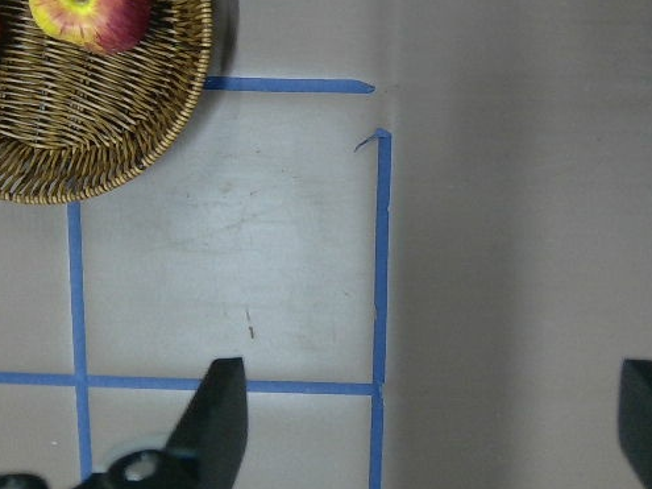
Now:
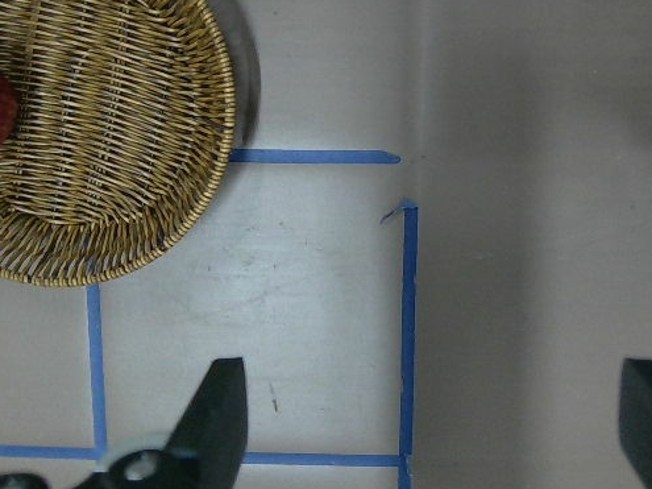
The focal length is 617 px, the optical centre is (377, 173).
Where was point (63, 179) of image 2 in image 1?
[46, 104]
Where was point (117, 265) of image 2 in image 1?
[97, 184]
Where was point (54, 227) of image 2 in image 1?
[36, 151]
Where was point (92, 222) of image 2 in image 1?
[74, 146]
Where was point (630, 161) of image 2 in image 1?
[598, 93]
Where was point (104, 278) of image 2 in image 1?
[84, 196]
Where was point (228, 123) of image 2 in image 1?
[205, 43]
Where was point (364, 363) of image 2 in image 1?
[338, 290]
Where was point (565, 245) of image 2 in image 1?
[535, 176]
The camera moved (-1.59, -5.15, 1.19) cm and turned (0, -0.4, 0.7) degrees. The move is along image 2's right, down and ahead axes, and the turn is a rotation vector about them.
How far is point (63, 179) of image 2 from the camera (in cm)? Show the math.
Match in image 1: (46, 104)
Lens distortion: small
With the camera's turn undone = (46, 104) rotated by (0, 0.4, -0.7) degrees = (51, 108)
Shift in y = 108 - 179 = -71 px
Pixels from centre = 108 - 173 = -65 px
Depth = (focal length * move down - pixels from centre * move ahead) / shift = (617 * (-5.15) - (-65) * 1.19) / (-71) = (-3177.55 - (-77.35)) / (-71) = -3100.2 / (-71) = 43.7 cm
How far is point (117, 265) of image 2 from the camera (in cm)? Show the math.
Match in image 1: (97, 184)
Lens distortion: small
With the camera's turn undone = (97, 184) rotated by (0, 0.4, -0.7) degrees = (102, 187)
Shift in y = 187 - 265 = -78 px
Pixels from centre = 187 - 173 = 14 px
Depth = (focal length * move down - pixels from centre * move ahead) / shift = (617 * (-5.15) - 14 * 1.19) / (-78) = (-3177.55 - 16.66) / (-78) = -3194.21 / (-78) = 41.0 cm
